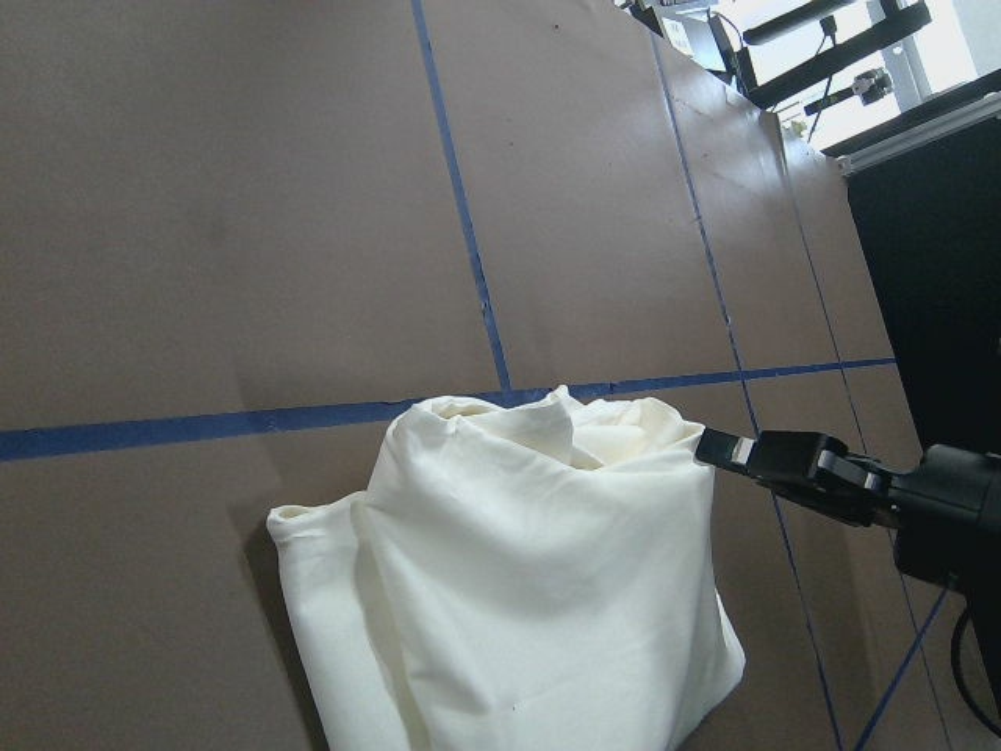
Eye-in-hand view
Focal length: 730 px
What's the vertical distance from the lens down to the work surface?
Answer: 10.8 inches
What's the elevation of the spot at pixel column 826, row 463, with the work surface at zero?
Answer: 6.1 inches
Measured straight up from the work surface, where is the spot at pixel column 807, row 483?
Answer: 5.6 inches
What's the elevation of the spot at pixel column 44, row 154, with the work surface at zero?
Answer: 0.0 inches
